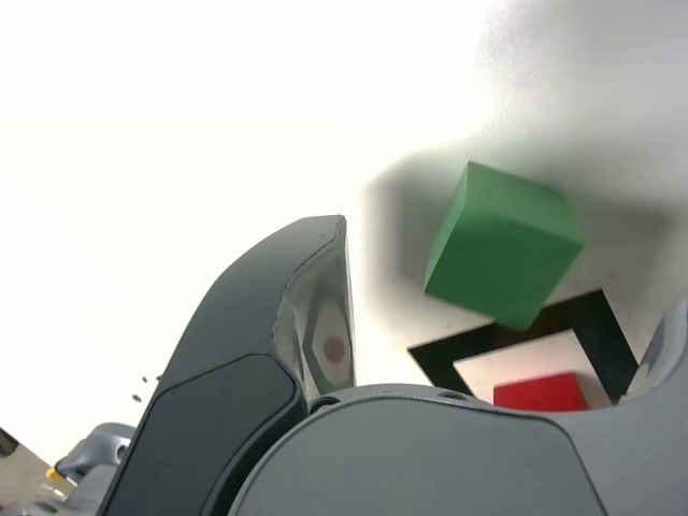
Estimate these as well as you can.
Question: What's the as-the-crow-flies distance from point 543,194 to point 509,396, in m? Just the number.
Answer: 0.115

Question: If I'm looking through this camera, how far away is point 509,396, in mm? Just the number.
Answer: 217

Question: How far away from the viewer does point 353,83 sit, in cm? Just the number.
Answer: 16.1

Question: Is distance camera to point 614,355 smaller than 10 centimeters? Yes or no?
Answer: No.

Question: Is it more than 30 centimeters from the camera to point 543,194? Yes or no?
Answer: No.

